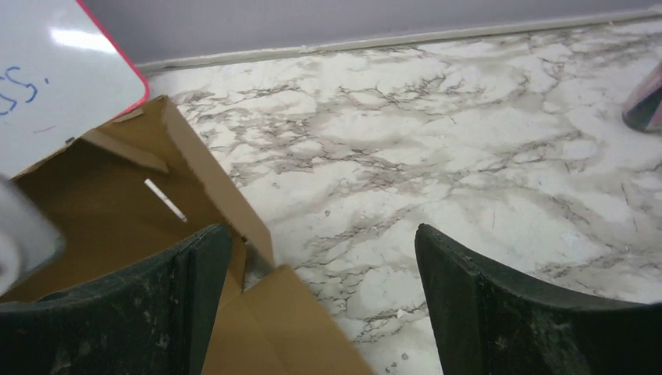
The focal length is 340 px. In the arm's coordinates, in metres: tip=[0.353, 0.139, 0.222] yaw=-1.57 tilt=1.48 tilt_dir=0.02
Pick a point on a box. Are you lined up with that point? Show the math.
Box: pixel (276, 336)
Where the gripper would land, going straight down: (370, 331)
Gap right in the picture: about -0.088 m
Gap up in the picture: about -0.002 m
Picture right, in the arm's axes = (cos(yaw), sin(yaw)) = (cos(-1.57), sin(-1.57)) = (0.001, -1.000)
Picture up, in the arm's axes = (-sin(yaw), cos(yaw)) = (1.000, 0.001)
Move = gap right * picture right + gap up * picture up = -0.088 * (0.001, -1.000) + (-0.002) * (1.000, 0.001) = (-0.002, 0.088) m
Goal = tip + move = (0.353, 0.139) + (-0.002, 0.088) = (0.351, 0.227) m
Distance to move = sqrt((-0.002)^2 + 0.088^2) = 0.088 m
Lined up (within 0.02 m)? 0.088 >= 0.02, so no
